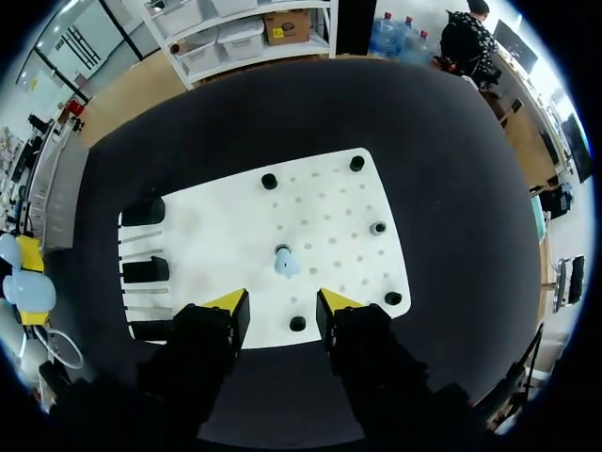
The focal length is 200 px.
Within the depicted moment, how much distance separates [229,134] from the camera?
0.20m

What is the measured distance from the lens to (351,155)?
0.17m

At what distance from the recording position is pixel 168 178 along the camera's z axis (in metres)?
0.20

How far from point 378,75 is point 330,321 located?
0.30m

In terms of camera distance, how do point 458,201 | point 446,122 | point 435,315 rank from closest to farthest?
point 435,315 < point 458,201 < point 446,122

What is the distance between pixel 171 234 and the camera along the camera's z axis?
17.1 centimetres

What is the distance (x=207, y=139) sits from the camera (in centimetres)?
20.2

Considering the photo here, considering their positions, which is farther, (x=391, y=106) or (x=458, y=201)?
(x=391, y=106)

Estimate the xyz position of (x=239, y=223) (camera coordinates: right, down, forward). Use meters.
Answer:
(-0.043, 0.003, 0.168)

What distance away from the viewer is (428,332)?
5.24 inches

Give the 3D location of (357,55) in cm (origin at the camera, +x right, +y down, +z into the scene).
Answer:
(59.2, -142.5, 120.2)

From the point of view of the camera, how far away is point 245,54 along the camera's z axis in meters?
1.01

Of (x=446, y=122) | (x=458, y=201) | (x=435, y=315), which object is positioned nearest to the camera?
(x=435, y=315)

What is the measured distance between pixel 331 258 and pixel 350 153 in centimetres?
9.9

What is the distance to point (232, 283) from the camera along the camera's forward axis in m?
0.16

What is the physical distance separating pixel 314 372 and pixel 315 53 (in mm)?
1646

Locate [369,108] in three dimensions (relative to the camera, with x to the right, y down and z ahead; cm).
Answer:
(9.4, -13.0, 19.4)

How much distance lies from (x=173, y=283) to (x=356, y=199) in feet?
0.61

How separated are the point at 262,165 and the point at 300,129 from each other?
0.184 ft

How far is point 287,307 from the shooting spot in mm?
148

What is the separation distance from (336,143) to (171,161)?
7.42 inches

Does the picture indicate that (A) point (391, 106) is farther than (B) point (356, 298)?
Yes
